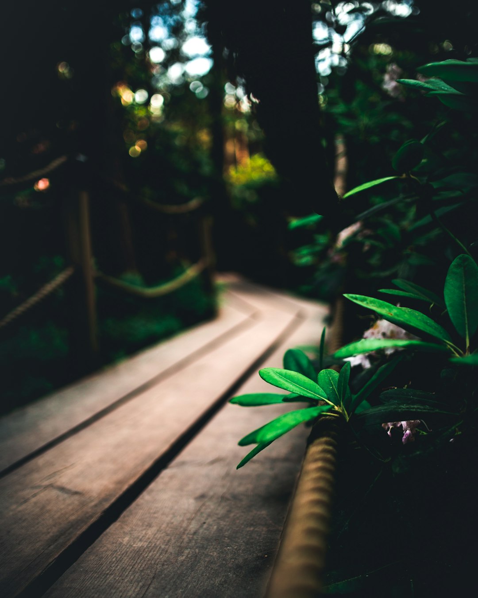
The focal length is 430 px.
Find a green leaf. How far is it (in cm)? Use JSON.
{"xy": [386, 344], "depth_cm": 45.1}
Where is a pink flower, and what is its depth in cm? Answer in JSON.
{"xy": [405, 427], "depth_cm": 62.7}
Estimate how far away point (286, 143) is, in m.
0.606
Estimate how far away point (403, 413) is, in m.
0.565
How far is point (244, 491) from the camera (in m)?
0.839
